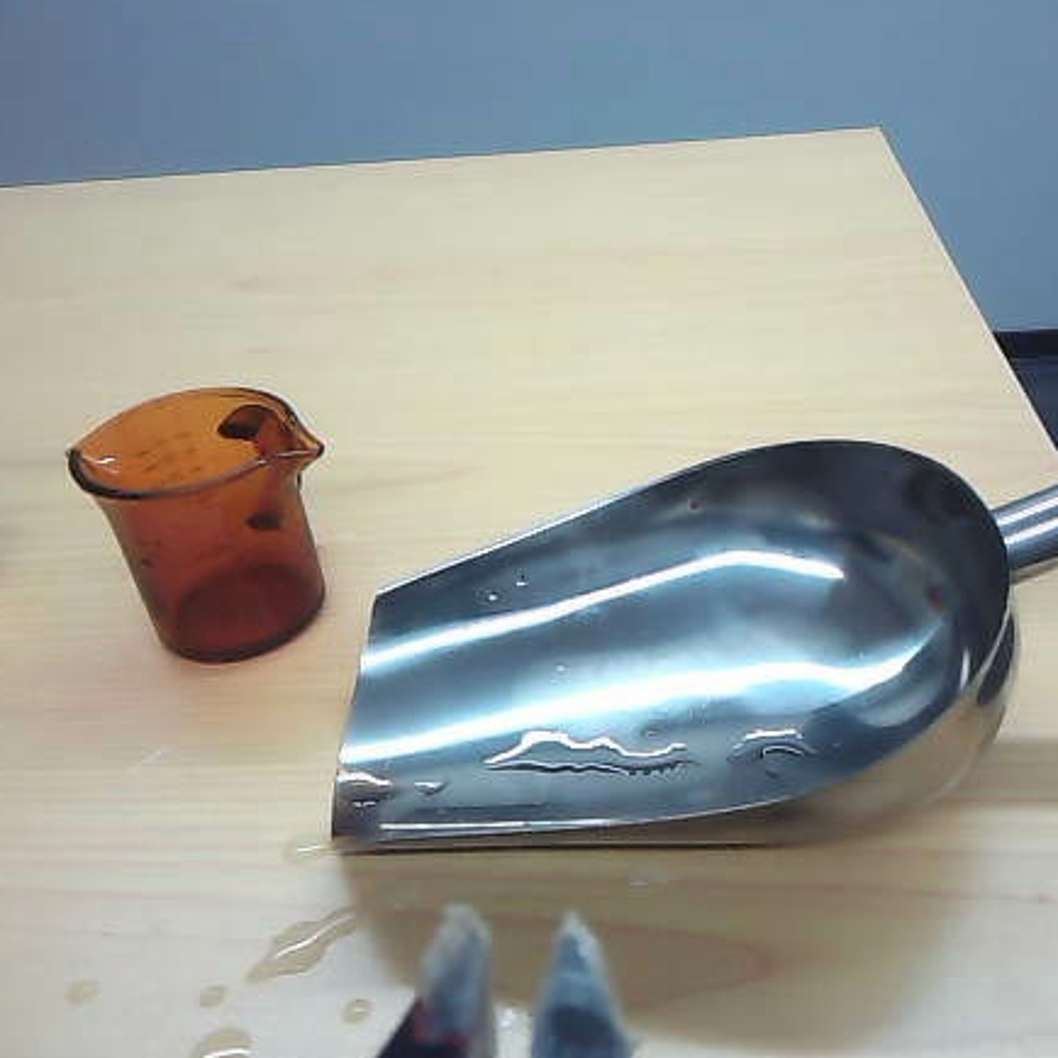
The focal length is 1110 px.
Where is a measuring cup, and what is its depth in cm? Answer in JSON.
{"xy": [201, 539], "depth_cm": 29.8}
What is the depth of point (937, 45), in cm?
166.7
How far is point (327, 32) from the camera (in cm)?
162.1
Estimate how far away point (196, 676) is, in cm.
32.0
